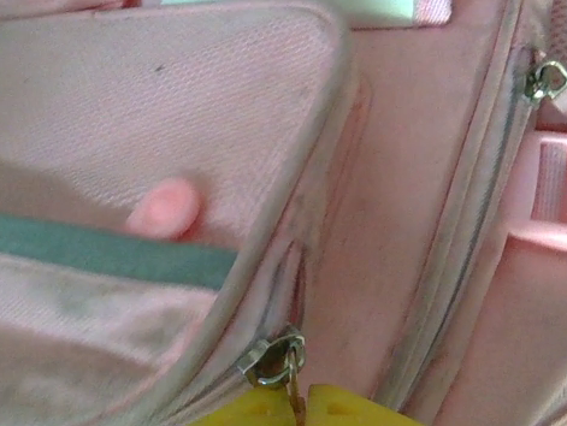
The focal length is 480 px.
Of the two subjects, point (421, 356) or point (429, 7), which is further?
point (429, 7)

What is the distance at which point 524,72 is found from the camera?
13.6 cm

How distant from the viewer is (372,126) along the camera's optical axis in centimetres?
14.7

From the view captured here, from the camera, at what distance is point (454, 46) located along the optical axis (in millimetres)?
145

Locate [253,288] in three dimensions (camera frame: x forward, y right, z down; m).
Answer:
(0.101, -0.006, 0.016)

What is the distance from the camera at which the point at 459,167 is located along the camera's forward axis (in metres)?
0.13

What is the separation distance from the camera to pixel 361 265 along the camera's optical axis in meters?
0.14

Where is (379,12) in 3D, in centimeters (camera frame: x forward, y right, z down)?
(15.5, 3.1, -6.4)

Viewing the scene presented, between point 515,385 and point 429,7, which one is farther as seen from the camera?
point 429,7

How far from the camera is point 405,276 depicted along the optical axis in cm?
13.0

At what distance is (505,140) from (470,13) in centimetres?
4.3

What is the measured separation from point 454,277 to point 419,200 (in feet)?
0.08

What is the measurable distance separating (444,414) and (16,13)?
0.24m

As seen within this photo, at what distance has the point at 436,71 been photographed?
0.14 m

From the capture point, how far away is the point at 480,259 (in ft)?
0.43

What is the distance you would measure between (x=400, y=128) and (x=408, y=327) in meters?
0.06

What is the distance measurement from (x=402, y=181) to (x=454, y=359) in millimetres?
52

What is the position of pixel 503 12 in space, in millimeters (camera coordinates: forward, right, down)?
(142, 65, -59)

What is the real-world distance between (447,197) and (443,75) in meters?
0.04

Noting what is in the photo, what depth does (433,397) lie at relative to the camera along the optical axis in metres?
0.13
